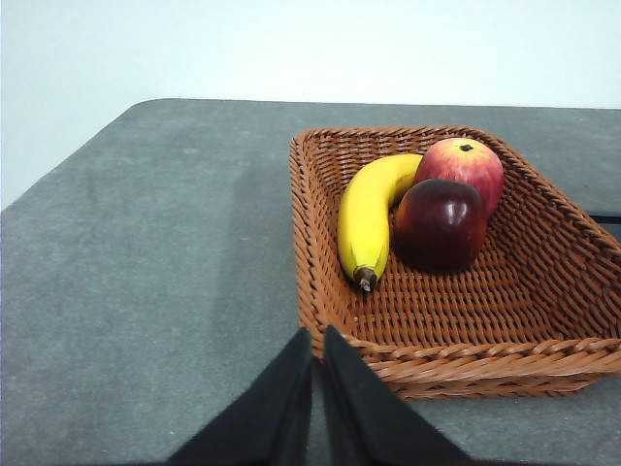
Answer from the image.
the spot at pixel (574, 389) depth (from camera) ... 24.0cm
depth gap the spot at pixel (175, 197) vs the spot at pixel (604, 251) ... 16.6cm
farther item, the spot at pixel (189, 68) vs the spot at pixel (254, 242) ... the spot at pixel (189, 68)
